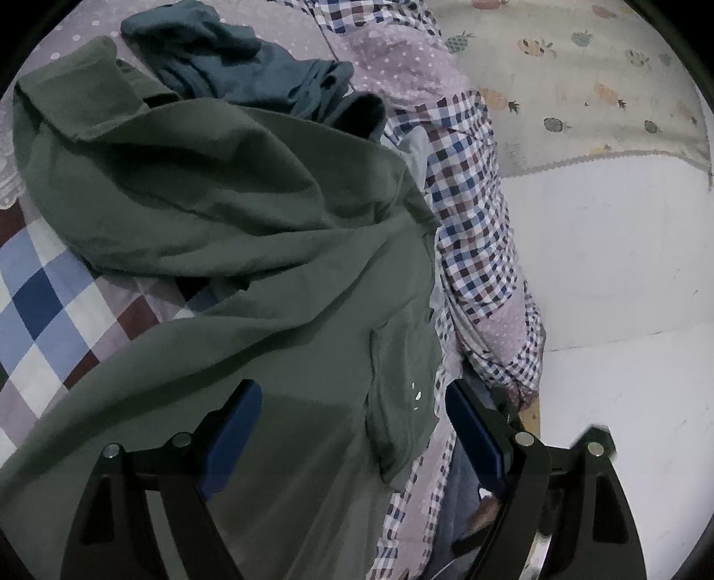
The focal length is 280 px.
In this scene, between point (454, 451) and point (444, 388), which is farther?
point (454, 451)

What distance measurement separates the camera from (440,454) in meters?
0.695

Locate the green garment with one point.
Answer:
[250, 232]

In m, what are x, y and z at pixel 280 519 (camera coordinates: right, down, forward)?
(-0.055, 0.165, 0.165)

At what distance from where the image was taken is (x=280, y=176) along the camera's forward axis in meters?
0.158

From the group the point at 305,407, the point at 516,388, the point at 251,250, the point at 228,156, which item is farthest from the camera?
the point at 516,388

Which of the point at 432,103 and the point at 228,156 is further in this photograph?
the point at 432,103

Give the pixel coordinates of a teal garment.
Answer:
[232, 58]

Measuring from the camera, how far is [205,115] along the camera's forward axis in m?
0.095

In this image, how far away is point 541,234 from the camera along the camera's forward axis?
971 millimetres

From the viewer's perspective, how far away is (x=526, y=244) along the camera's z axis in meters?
1.031

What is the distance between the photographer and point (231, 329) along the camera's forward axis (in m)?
0.128

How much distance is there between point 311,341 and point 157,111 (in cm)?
18.8

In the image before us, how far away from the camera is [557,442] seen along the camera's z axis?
937 mm

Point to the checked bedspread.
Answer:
(40, 304)

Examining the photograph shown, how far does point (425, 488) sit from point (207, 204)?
0.741 m

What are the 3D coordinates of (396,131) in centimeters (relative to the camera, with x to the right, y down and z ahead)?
(10.1, -38.8, 50.6)

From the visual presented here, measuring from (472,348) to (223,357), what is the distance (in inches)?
36.34

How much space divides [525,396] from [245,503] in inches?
47.82

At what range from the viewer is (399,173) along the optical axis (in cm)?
24.7
